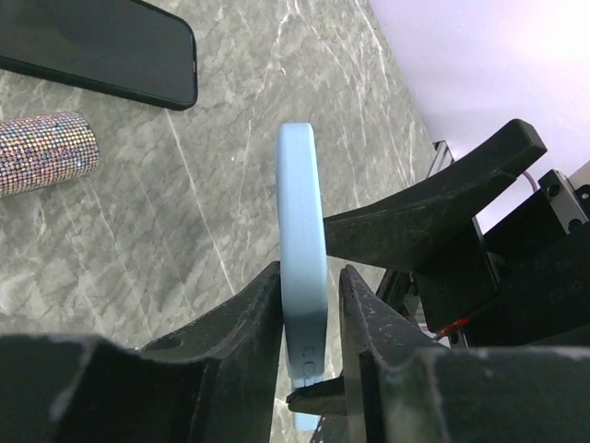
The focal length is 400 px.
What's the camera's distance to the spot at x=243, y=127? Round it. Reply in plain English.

About 15 in from the camera.

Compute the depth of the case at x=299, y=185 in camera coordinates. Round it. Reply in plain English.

Maybe 5 in.

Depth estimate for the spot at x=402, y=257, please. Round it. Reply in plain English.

Somewhere near 8 in.

